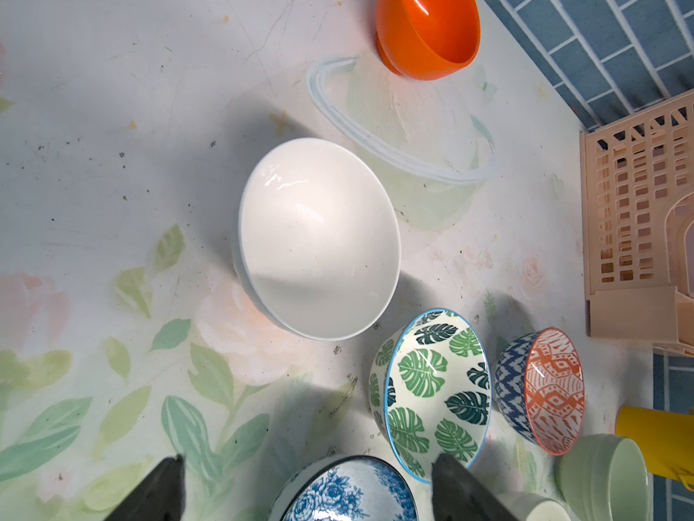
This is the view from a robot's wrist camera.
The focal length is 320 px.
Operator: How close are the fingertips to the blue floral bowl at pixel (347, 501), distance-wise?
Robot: 18.7 cm.
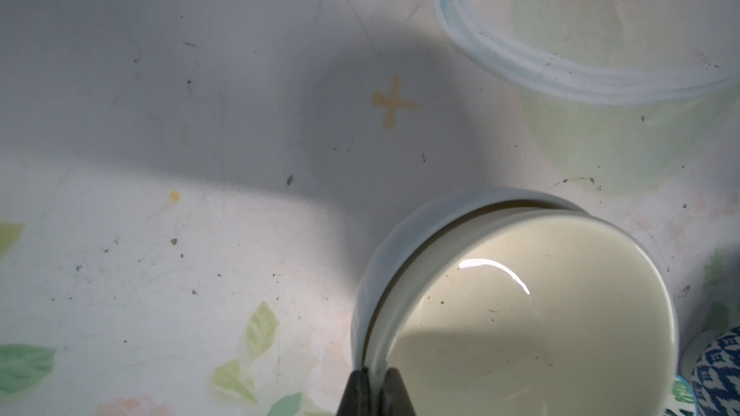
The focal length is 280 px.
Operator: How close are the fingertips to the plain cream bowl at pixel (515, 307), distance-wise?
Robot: 8.2 cm.
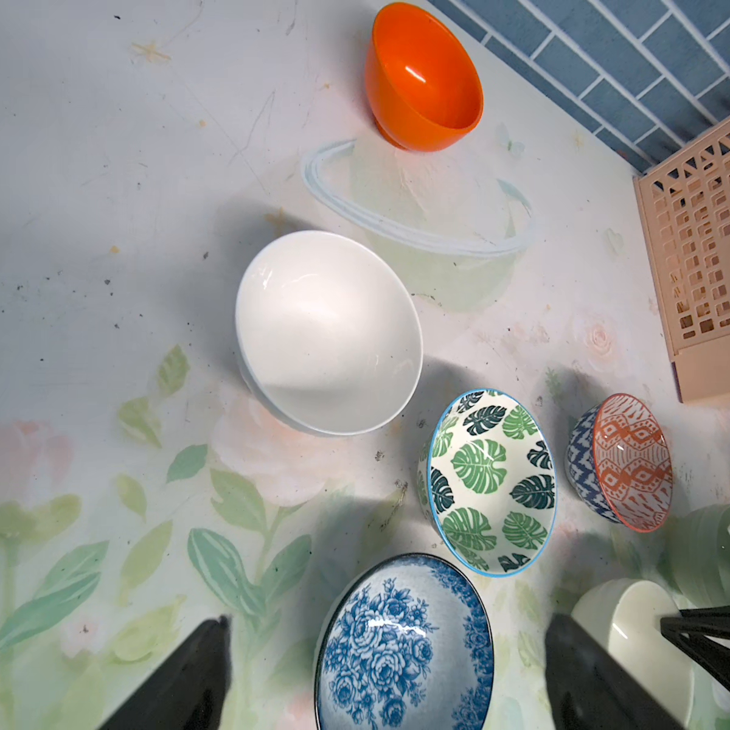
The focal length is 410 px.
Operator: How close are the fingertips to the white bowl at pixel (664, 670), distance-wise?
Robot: 40.5 cm.
